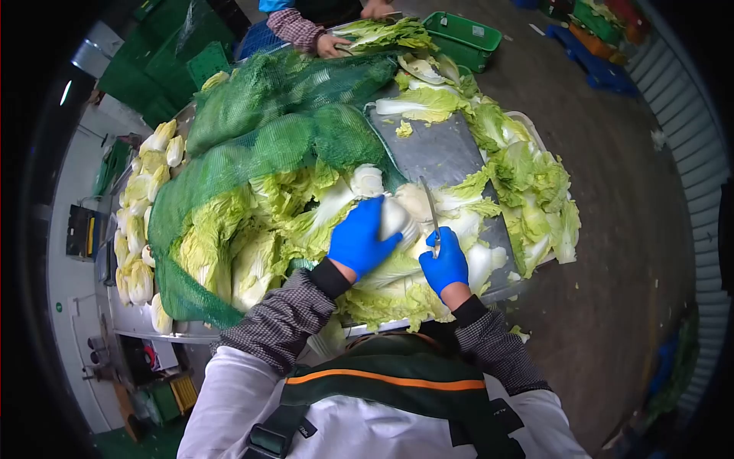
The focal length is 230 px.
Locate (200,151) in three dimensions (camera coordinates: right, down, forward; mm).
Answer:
(-587, -283, 549)

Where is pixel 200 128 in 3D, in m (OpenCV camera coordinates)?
(-0.541, -0.329, 0.482)

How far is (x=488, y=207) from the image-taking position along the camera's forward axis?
0.481 meters

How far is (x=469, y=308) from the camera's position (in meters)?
0.353

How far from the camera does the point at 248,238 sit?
1.662 feet

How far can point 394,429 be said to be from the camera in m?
0.172

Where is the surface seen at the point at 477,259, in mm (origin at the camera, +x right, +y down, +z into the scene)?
(207, 44, 475)

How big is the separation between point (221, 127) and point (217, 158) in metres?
0.161

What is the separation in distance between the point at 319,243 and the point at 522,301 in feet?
3.877

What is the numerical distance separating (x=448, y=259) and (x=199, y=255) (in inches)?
19.97

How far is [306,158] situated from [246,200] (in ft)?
0.558

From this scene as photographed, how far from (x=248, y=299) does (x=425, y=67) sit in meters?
0.812

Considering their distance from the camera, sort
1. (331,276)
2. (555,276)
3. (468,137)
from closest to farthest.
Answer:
(331,276), (468,137), (555,276)

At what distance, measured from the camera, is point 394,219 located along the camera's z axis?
39.6cm

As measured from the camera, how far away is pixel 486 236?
1.675 feet

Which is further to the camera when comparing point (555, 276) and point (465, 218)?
point (555, 276)

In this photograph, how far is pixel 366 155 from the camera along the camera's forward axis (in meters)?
0.477

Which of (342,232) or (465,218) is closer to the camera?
(342,232)

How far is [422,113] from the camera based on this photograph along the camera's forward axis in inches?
22.19

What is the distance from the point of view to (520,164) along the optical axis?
1.846ft

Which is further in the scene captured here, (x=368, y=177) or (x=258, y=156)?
(x=368, y=177)

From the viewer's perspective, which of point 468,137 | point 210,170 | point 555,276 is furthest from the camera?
point 555,276

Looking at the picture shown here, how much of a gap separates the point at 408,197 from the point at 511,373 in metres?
0.382
